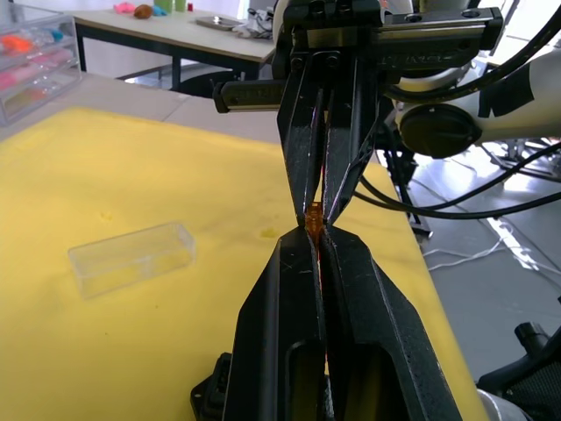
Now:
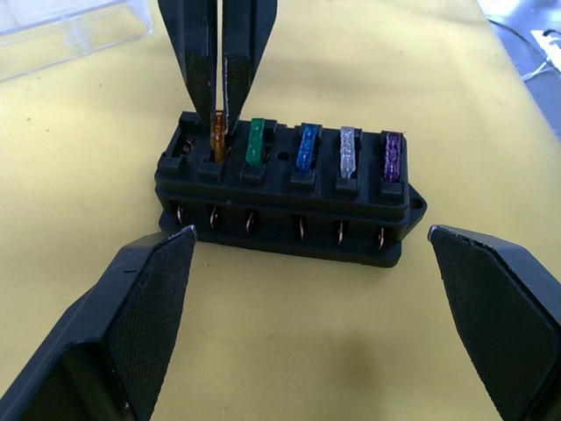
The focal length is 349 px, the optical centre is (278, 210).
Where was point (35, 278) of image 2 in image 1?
out of view
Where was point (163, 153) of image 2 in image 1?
[210, 392]
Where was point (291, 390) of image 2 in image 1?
out of view
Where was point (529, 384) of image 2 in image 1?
on the gripper
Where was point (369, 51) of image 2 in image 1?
hidden
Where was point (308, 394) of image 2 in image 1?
out of view
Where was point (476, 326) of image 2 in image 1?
on the gripper
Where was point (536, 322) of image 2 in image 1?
on the gripper
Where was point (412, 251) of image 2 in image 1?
out of view
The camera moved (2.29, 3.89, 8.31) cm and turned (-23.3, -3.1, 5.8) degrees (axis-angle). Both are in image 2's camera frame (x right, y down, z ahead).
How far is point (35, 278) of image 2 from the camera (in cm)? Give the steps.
Same point in image 1: out of view, so can't triangulate
Depth ≈ 12.4 cm
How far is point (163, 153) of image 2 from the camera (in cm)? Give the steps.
Same point in image 1: (210, 392)
Lens distortion: small
Without the rotation = (210, 392) rotated by (23.3, 3.1, -5.8) degrees = (246, 240)
Parallax in y = 240 - 153 = 87 px
Pixels from centre = 240 - 210 = 30 px
Depth = (focal length · move down - pixels from centre · move ahead) / parallax = (349 · 3.89 - 30 · 8.31) / 87 = (1357.61 - 249.3) / 87 = 1108.31 / 87 = 12.7 cm
